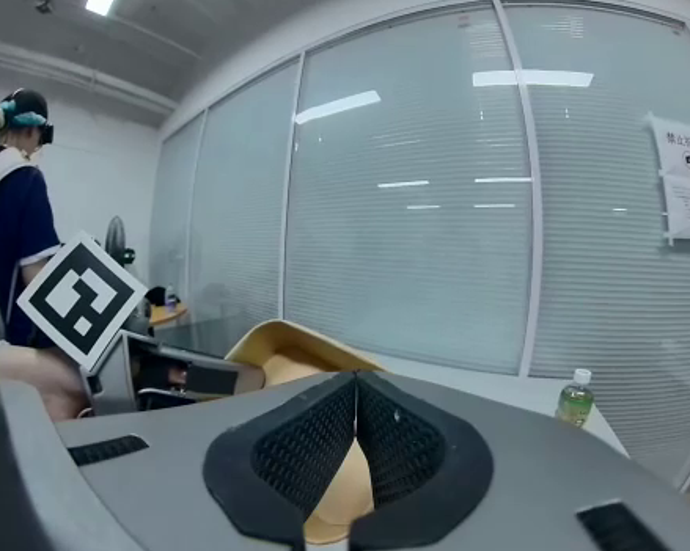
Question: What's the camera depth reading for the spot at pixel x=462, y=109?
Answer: 28.9 in

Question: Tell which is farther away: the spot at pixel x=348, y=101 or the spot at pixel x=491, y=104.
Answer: the spot at pixel x=348, y=101

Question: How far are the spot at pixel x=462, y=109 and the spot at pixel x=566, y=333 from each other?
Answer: 35.6 in

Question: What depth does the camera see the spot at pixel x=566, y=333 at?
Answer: 24.2 in

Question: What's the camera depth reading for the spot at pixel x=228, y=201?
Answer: 55.7 in

